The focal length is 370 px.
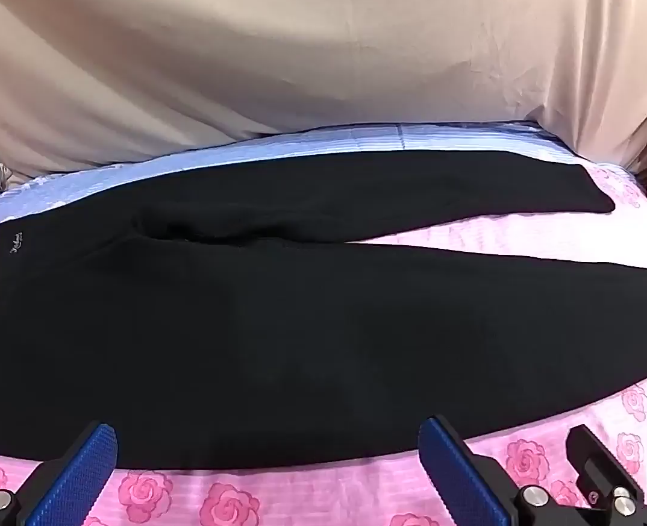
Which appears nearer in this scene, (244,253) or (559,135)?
(244,253)

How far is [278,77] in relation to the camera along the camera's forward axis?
417mm

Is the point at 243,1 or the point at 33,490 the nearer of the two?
the point at 33,490

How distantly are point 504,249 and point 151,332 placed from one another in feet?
1.100

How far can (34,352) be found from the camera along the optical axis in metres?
0.229

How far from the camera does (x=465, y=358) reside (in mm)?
244

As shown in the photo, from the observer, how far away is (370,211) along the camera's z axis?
361 mm

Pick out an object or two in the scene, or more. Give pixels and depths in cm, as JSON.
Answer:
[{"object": "beige drape", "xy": [267, 41], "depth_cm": 36.7}]

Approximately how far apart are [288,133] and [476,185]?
0.920 feet

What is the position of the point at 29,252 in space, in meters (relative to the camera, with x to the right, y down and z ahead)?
(-0.339, -0.024, 0.336)

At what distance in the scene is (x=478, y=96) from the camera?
1.541ft

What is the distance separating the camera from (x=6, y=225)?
0.384m

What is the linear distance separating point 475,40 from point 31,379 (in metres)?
0.593

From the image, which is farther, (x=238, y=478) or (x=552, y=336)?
(x=552, y=336)

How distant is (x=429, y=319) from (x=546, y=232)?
0.226 m

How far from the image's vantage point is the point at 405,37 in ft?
1.247

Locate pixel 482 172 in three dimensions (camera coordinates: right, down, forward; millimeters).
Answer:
(210, -121, 446)

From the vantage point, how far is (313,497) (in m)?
0.179
